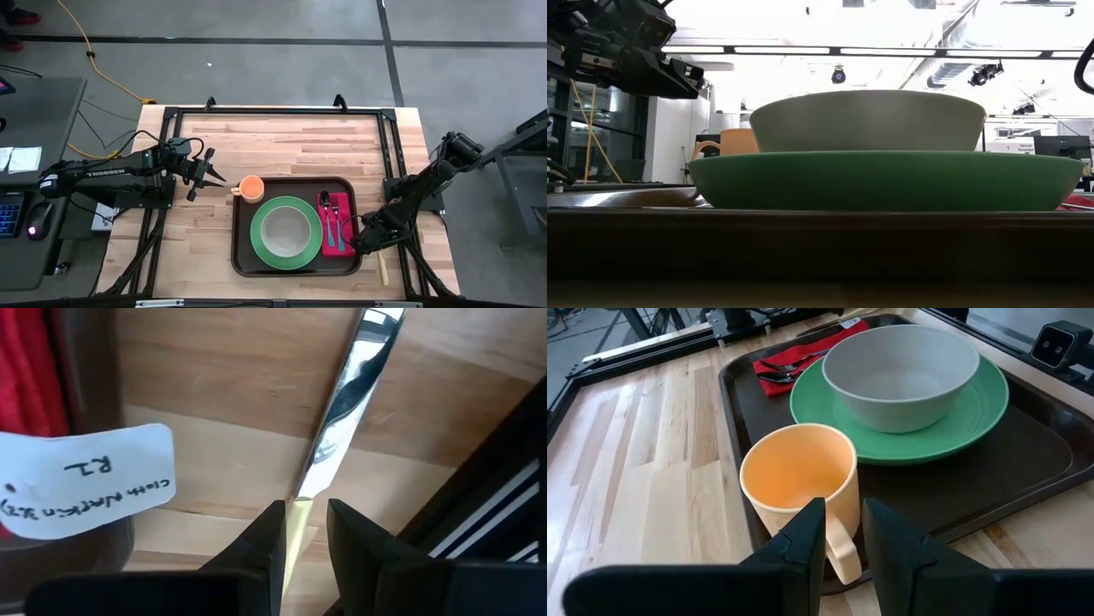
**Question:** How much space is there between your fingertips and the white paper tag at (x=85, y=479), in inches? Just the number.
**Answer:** 2.9

